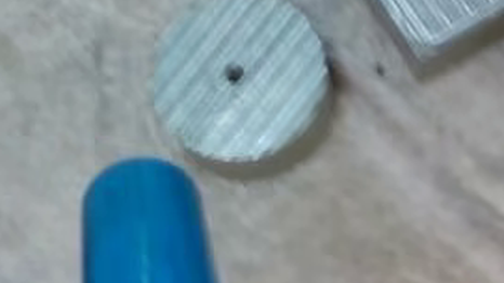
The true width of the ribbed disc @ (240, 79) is 5 centimeters.
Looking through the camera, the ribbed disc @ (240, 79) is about 31 centimeters away.
